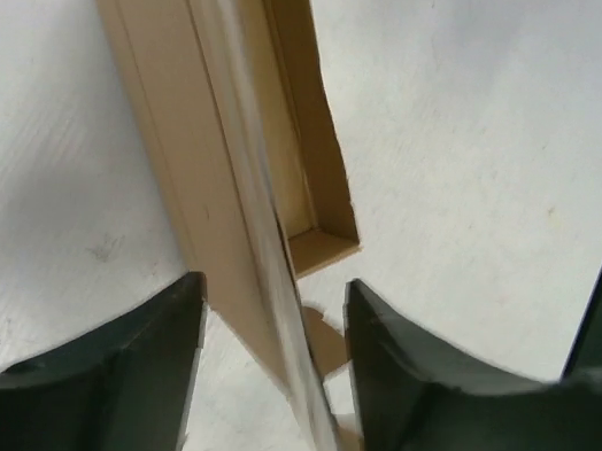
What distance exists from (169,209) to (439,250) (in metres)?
0.218

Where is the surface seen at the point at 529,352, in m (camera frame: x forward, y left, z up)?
(0.427, -0.215, -0.120)

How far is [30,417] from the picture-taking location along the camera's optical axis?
52mm

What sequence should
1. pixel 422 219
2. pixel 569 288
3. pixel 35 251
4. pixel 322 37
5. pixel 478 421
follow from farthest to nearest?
pixel 569 288 > pixel 422 219 > pixel 322 37 > pixel 35 251 > pixel 478 421

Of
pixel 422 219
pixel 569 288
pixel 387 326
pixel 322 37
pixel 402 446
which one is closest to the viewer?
pixel 402 446

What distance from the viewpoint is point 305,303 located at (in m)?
0.311

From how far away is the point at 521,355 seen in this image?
0.422m

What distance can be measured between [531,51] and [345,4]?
19.4 cm

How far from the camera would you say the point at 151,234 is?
26.1cm

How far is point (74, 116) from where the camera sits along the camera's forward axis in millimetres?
240

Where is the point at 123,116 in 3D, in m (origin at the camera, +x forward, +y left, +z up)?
(0.252, 0.100, 0.061)

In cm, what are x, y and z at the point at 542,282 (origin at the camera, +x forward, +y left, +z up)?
(43.1, -22.9, -5.4)

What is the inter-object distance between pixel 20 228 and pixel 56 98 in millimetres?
72

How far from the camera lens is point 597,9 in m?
0.444

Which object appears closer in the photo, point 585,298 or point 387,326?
point 387,326

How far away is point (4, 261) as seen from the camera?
228mm

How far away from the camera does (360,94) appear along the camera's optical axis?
1.061 feet

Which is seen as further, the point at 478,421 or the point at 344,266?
the point at 344,266

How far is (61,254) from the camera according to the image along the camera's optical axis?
240mm

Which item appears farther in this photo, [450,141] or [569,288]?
[569,288]

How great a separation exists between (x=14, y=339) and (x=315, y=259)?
17.1 cm

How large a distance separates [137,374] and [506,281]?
15.12 inches

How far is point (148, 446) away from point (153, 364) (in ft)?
0.058
